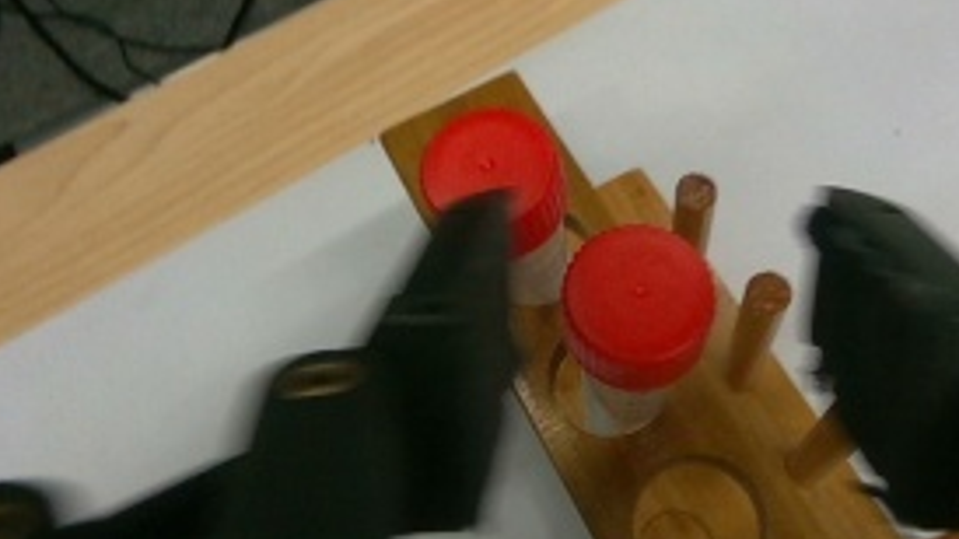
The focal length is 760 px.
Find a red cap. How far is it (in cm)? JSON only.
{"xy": [638, 281], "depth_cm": 9.9}
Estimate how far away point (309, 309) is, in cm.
24.7
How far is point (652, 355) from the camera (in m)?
0.095
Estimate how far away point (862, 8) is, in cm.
28.7
